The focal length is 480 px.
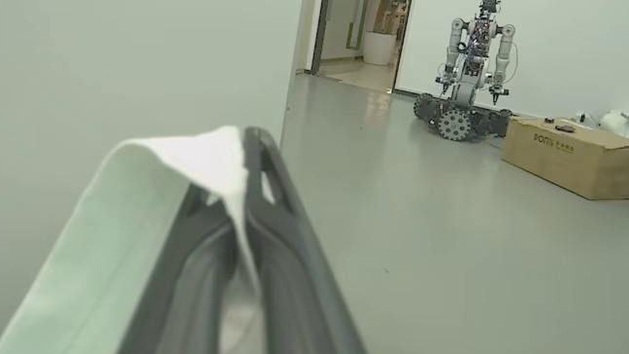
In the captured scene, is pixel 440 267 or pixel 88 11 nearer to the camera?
pixel 88 11

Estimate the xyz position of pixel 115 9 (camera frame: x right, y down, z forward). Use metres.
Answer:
(-0.310, -0.263, 0.686)

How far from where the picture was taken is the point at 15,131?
61.0 centimetres

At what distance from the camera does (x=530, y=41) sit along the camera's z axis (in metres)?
3.484

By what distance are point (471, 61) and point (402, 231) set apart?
1922mm

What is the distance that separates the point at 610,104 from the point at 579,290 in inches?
84.65

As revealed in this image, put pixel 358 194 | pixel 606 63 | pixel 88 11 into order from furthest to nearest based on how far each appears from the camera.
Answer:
pixel 606 63
pixel 358 194
pixel 88 11

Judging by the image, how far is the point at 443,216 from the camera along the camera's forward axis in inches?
79.82

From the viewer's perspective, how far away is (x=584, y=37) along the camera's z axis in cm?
334.2

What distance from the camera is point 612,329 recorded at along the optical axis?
149.6cm

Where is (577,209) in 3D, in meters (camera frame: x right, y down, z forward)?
(1.158, 0.134, 2.372)

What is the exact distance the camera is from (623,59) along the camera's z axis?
3.277 metres

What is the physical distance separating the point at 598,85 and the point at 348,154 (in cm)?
189.0

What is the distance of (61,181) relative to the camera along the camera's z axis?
71.5cm

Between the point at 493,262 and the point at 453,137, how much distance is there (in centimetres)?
156.2

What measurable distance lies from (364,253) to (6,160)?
1210mm

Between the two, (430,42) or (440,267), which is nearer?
(440,267)

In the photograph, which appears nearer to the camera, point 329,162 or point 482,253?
point 482,253

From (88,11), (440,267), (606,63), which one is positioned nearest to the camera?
(88,11)

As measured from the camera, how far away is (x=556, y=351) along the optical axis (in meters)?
1.342

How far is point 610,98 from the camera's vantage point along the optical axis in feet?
10.968

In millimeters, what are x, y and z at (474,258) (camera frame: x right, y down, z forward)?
(522, 263, 1743)

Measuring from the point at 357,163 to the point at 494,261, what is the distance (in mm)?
879
